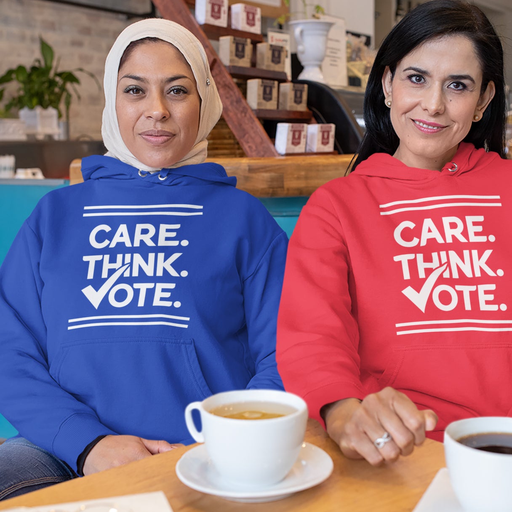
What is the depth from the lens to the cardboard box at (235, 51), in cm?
222.9
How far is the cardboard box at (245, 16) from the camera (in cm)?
233.0
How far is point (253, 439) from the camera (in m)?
0.652
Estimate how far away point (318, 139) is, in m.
2.309
